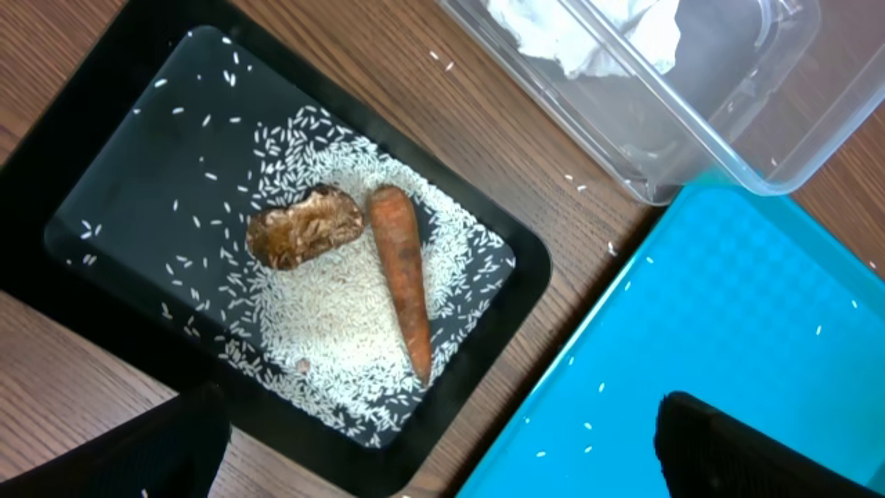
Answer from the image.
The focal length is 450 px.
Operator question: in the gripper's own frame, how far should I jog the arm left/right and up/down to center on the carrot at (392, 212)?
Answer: 3.0 cm to the left, 2.3 cm down
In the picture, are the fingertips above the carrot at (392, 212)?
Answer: no
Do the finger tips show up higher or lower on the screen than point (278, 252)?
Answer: lower
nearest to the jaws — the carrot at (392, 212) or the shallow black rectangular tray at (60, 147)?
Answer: the carrot
